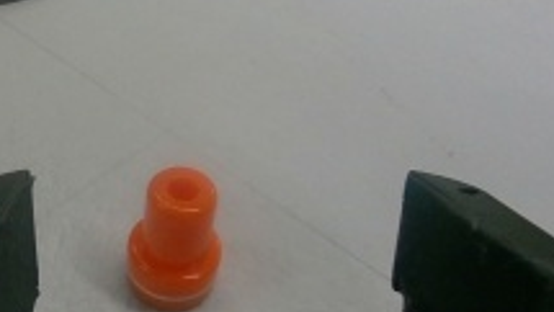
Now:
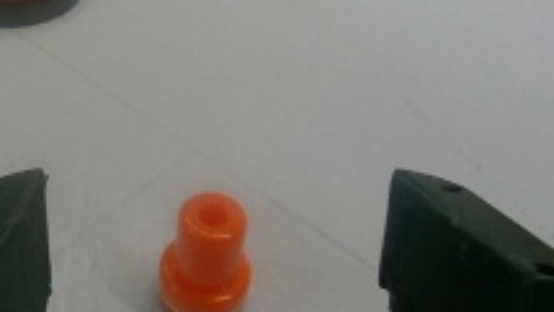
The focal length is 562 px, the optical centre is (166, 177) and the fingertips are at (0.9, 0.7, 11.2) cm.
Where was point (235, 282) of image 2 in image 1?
[205, 261]
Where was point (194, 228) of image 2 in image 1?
[163, 202]
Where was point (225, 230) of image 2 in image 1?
[195, 205]
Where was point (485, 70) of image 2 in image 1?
[462, 62]
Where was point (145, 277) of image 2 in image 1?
[113, 256]
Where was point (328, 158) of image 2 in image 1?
[303, 142]
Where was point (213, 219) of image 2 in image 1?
[183, 193]
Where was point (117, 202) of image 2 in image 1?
[86, 181]
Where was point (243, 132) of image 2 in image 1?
[217, 114]
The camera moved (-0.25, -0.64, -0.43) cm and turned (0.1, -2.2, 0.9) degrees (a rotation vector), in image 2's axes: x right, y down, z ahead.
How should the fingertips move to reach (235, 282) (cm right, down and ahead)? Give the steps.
In image 1: (205, 261)
Lens distortion: small
Without the rotation = (205, 261) rotated by (-0.1, 2.2, -0.9) degrees = (228, 262)
Shift in y = 262 − 282 = -20 px
Pixels from centre = 262 − 177 = 85 px
Depth = (focal length × move down − pixels from centre × move ahead) / shift = (562 × (-0.64) − 85 × (-0.43)) / (-20) = (-359.68 − (-36.55)) / (-20) = -323.13 / (-20) = 16.2 cm
Right of the camera = (x − centre x) × depth / focal length = (235 − 166) × 16.2 / 562 = 2.0 cm
Down from the camera = (y − centre y) × depth / focal length = (282 − 177) × 16.2 / 562 = 3.0 cm
Offset = (right, down, depth) − fingertips = (2.0, 3.0, 16.2) − (0.9, 0.7, 11.2) = (1.1, 2.3, 5.0) cm
Would the fingertips close on that exact spot? no
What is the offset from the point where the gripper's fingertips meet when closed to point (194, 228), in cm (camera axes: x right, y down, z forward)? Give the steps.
In image 1: (163, 202)
Lens distortion: small
Without the rotation = (163, 202) rotated by (-0.1, 2.2, -0.9) degrees = (185, 203)
Shift in y = 203 − 228 = -25 px
Pixels from centre = 203 − 177 = 26 px
Depth = (focal length × move down − pixels from centre × move ahead) / shift = (562 × (-0.64) − 26 × (-0.43)) / (-25) = (-359.68 − (-11.18)) / (-25) = -348.5 / (-25) = 13.9 cm
Right of the camera = (x − centre x) × depth / focal length = (194 − 166) × 13.9 / 562 = 0.7 cm
Down from the camera = (y − centre y) × depth / focal length = (228 − 177) × 13.9 / 562 = 1.3 cm
Offset = (right, down, depth) − fingertips = (0.7, 1.3, 13.9) − (0.9, 0.7, 11.2) = (-0.2, 0.6, 2.7) cm
Would the fingertips close on that exact spot? no
